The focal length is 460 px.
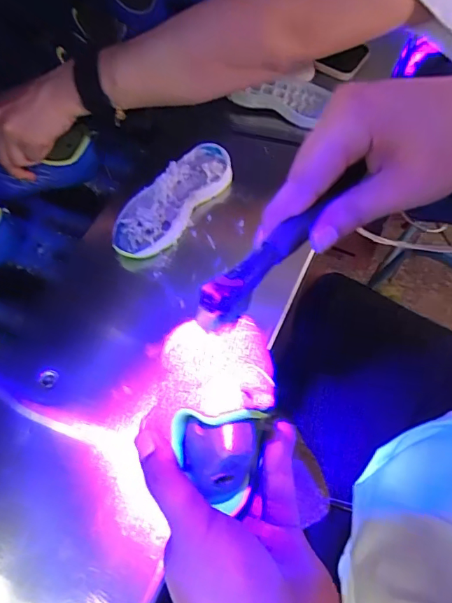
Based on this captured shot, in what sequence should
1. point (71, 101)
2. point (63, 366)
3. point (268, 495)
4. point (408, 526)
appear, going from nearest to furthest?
point (268, 495), point (408, 526), point (71, 101), point (63, 366)

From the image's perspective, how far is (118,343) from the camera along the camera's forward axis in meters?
0.627

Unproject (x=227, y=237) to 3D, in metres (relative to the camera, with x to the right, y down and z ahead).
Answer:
(0.002, -0.073, 0.525)

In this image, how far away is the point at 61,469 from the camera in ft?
1.867

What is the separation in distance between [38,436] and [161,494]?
1.285ft

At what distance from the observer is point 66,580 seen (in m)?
0.513

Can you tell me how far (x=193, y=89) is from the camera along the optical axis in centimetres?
46.9

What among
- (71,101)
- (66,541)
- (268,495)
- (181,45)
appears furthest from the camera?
(66,541)

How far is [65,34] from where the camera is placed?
68.7 centimetres

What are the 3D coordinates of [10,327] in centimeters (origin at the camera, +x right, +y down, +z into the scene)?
(-26.0, 3.1, 55.2)

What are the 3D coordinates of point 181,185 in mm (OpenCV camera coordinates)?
(-53, -137, 542)

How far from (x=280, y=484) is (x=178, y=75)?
38.7cm

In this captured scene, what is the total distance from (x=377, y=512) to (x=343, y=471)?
17.9 cm

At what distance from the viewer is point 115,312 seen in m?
0.612

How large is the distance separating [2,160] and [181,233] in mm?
220

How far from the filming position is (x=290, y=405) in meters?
0.617

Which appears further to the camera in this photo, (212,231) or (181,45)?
(212,231)

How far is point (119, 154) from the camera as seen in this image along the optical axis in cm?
64.2

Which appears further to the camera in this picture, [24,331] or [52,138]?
[24,331]

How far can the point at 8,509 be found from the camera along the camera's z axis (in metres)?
0.514

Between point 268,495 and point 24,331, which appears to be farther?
point 24,331

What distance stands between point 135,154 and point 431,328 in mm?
476

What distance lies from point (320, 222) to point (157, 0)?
0.688 meters
